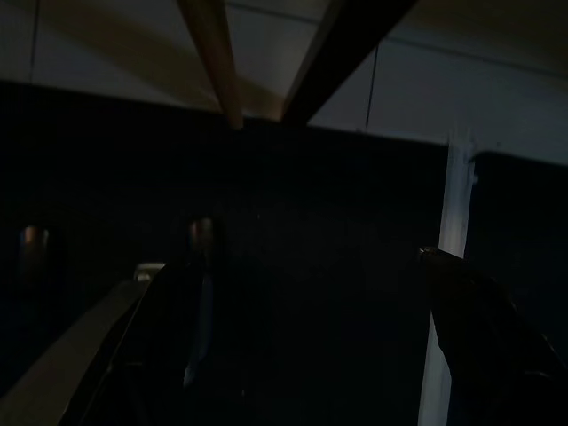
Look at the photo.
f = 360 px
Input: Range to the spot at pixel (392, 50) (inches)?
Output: Estimated at 26.4 in.
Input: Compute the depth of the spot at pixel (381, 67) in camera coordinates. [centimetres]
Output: I'd say 66.7 cm.
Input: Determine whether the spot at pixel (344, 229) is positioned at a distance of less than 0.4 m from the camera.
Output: No.
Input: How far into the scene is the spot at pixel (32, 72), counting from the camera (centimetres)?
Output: 58.5 cm from the camera.
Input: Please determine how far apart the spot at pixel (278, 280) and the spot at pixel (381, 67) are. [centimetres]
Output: About 44.0 cm apart.
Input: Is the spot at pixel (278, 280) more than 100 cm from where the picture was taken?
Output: No.
